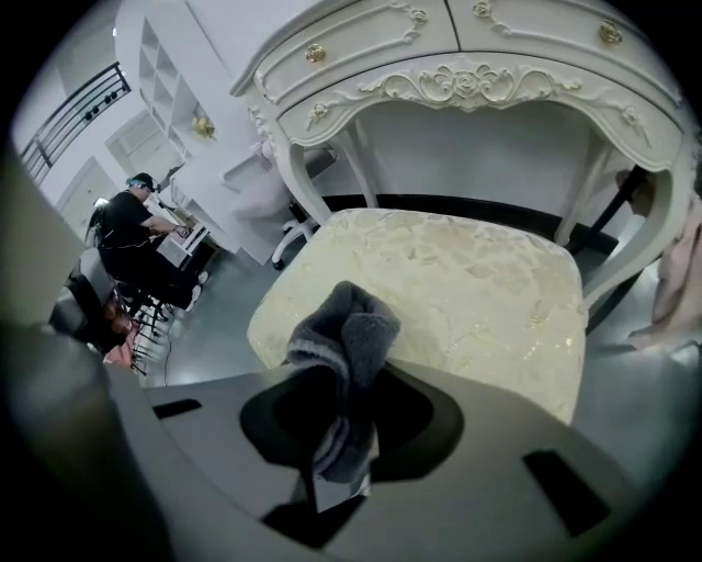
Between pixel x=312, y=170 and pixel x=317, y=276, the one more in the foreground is pixel x=317, y=276.
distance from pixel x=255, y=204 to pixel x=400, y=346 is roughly 26.0in
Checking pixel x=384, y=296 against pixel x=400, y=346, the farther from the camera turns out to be pixel x=384, y=296.
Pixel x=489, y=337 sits 3.7in from the camera.
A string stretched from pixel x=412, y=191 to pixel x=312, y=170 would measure 19.3in.
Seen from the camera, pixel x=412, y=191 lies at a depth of 29.4in.
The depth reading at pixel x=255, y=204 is 20.9in.
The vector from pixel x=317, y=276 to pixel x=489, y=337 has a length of 6.7in.
